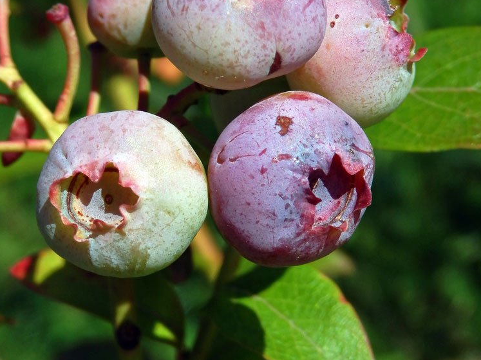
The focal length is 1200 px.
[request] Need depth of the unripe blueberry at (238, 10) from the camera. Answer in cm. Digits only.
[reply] 9.2
